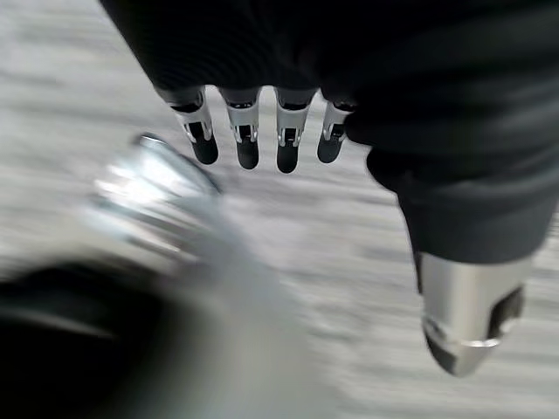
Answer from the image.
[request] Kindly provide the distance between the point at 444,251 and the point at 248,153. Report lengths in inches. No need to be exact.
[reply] 6 inches
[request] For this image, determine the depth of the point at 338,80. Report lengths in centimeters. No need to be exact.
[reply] 6 centimeters
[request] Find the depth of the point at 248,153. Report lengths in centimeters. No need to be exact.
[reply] 20 centimeters
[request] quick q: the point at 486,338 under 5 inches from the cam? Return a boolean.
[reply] true
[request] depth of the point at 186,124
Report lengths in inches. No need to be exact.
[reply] 6 inches
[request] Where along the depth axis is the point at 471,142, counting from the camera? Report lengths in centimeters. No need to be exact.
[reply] 5 centimeters
